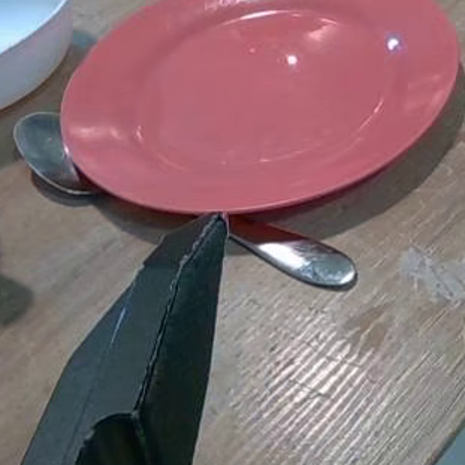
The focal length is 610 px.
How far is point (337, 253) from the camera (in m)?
0.250
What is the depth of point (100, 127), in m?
0.318
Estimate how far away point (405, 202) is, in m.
0.264
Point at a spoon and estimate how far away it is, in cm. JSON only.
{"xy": [304, 257], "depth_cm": 25.1}
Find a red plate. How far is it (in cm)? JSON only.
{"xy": [257, 90], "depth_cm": 33.2}
